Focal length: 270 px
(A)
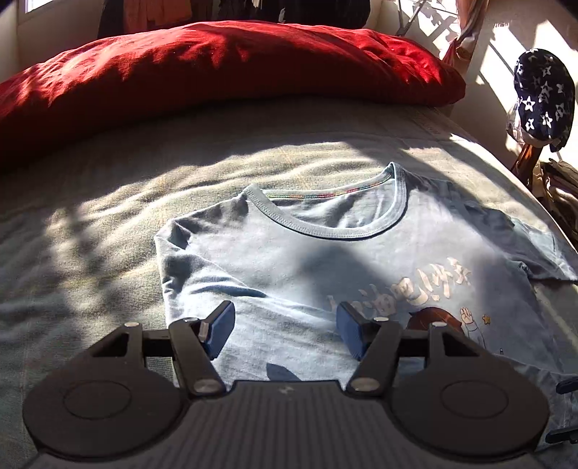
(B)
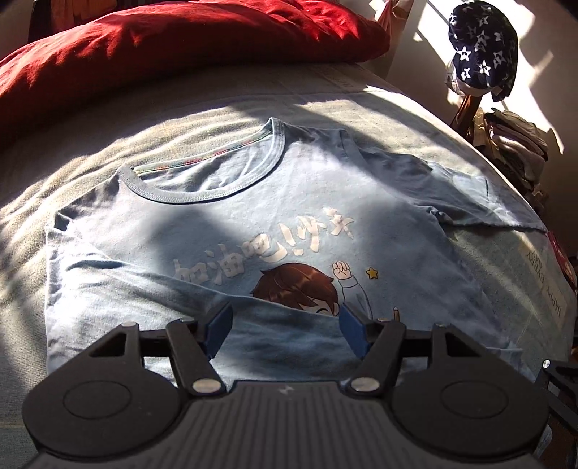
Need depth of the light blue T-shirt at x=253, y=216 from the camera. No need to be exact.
The camera sees the light blue T-shirt at x=253, y=216 at a depth of 23 centimeters.
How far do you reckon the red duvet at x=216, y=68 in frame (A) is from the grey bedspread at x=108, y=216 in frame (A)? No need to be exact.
The distance separating the red duvet at x=216, y=68 in frame (A) and the grey bedspread at x=108, y=216 in frame (A) is roughly 30 centimeters.
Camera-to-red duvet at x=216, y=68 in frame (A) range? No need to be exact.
The range from the camera to the red duvet at x=216, y=68 in frame (A) is 37 centimeters.
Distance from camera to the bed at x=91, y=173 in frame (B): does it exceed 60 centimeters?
No.
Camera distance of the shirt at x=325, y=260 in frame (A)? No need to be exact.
The depth of the shirt at x=325, y=260 in frame (A) is 23 centimeters.
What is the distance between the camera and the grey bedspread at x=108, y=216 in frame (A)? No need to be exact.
The grey bedspread at x=108, y=216 in frame (A) has a depth from the camera of 25 centimeters.
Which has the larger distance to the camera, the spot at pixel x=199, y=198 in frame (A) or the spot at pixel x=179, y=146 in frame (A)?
Comparing how far the spot at pixel x=199, y=198 in frame (A) and the spot at pixel x=179, y=146 in frame (A) are from the camera, the farther is the spot at pixel x=179, y=146 in frame (A).
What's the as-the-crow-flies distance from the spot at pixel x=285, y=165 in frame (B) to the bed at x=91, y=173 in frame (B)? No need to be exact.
A string stretched from the spot at pixel x=285, y=165 in frame (B) to the bed at x=91, y=173 in frame (B) would measure 23 centimeters.
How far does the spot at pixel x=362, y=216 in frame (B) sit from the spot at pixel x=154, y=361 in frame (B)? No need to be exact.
Measured in 3D, the distance from the spot at pixel x=154, y=361 in frame (B) to the spot at pixel x=362, y=216 in frame (B) is 21 centimeters.
